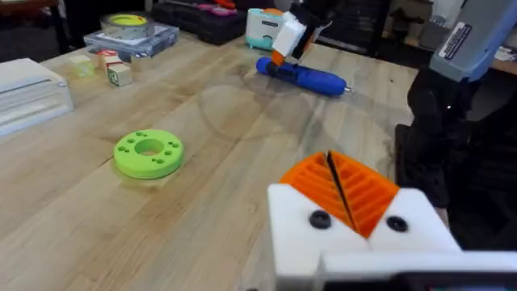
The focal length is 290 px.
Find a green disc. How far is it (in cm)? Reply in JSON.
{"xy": [148, 150], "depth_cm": 41.7}
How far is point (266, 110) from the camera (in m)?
0.557
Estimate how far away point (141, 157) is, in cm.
38.0
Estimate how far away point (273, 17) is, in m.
0.747
